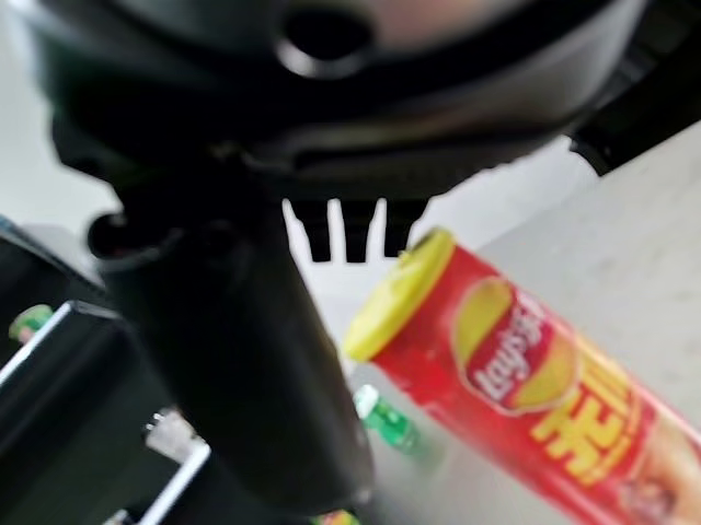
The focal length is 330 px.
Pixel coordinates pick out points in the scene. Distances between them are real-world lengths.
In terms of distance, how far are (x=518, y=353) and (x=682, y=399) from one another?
0.208 meters

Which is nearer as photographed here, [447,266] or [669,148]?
[447,266]

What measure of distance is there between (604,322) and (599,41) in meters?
0.392

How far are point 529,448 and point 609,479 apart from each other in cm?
2.8

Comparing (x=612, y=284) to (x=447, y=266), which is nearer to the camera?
(x=447, y=266)

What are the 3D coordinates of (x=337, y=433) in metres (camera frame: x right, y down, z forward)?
(-0.003, 0.036, 0.074)

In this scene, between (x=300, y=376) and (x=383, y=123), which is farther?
(x=300, y=376)

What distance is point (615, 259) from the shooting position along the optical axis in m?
0.397

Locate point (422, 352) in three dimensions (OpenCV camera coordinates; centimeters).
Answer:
(2.7, 2.9, 12.2)

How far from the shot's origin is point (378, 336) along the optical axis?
0.124 meters

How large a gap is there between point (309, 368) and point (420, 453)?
22.02 inches

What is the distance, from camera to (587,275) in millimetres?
429

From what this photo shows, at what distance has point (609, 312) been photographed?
34.9 centimetres

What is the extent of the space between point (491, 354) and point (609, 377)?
49 millimetres

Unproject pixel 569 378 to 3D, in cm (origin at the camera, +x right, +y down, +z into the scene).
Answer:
(7.9, 3.8, 12.0)

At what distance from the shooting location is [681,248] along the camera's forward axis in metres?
0.313

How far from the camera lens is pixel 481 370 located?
0.393 feet

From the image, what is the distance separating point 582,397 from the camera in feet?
0.391

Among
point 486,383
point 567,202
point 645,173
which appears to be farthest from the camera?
point 567,202

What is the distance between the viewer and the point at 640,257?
1.182 ft

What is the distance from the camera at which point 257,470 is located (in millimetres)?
72

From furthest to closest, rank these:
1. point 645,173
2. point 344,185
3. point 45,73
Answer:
point 645,173
point 344,185
point 45,73

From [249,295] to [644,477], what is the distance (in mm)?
152
